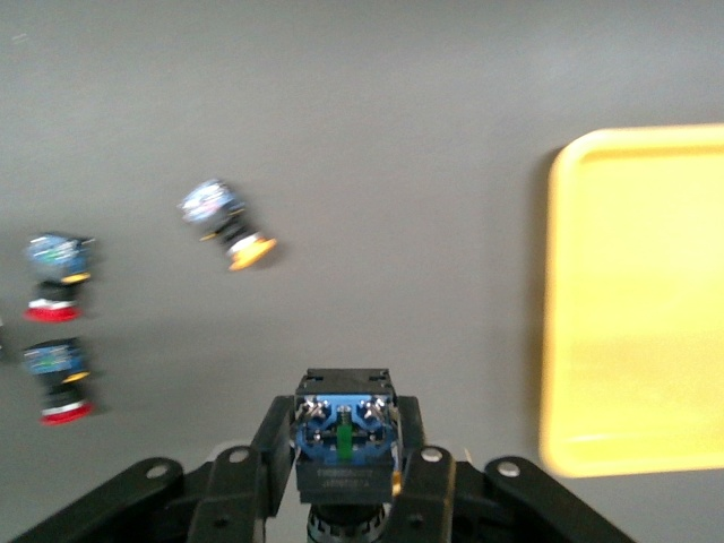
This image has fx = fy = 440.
Query: Check if the black-blue button seen at [344, 442] is closer to camera than the surface at [67, 524]. True or false?
Result: false
Query: Depth to the surface at [54, 318], please. [cm]
Result: 39.2 centimeters
Query: is the surface at [554, 421] closer than 27 centimeters to the camera
True or false?
Result: false
Query: Any idea how far the surface at [67, 524] is from the black-blue button seen at [344, 442], in cm?
Result: 7.4 centimeters
Query: How long would a straight line from the surface at [550, 169] to the surface at [554, 421] be, in cm?
Result: 24.2 centimeters
Query: At what distance from the camera does the surface at [500, 490] appear, in cm?
Result: 10.2 centimeters
Query: what depth is the surface at [696, 244] at
[cm]
Result: 41.6 centimeters
Query: Judging from the image, how far is the surface at [54, 318] from the surface at [257, 348], in cm?
Result: 18.2 centimeters
